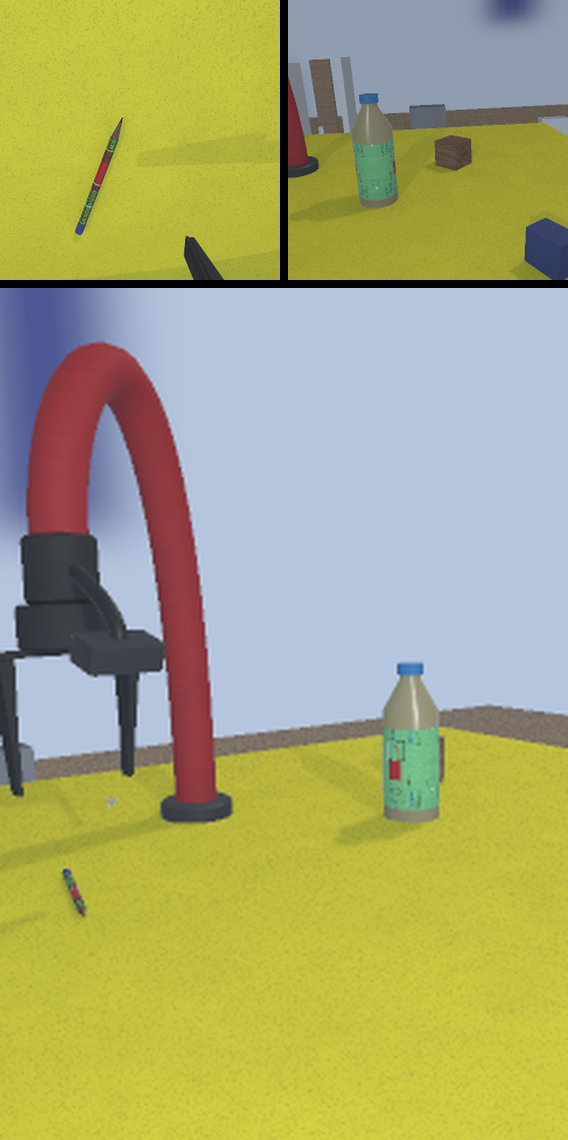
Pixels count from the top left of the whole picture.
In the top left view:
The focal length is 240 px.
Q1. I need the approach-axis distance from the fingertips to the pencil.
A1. About 4 inches

